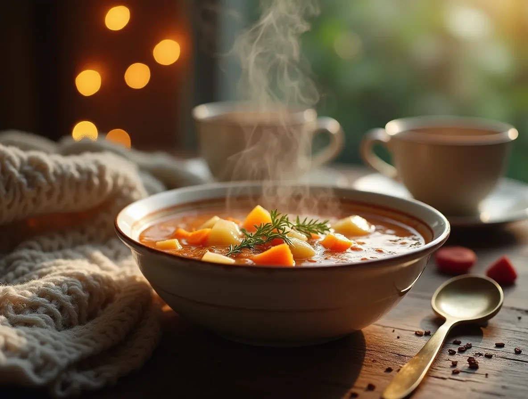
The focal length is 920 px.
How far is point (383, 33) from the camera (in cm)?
99.5
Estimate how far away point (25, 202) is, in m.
0.51
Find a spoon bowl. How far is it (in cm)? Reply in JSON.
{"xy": [468, 299], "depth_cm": 50.6}
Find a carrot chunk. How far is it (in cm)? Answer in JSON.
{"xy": [275, 257], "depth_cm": 45.1}
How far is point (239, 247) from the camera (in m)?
0.47
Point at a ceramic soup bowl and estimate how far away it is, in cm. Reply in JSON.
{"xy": [279, 287], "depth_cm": 41.8}
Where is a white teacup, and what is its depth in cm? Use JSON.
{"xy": [443, 158], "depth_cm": 62.9}
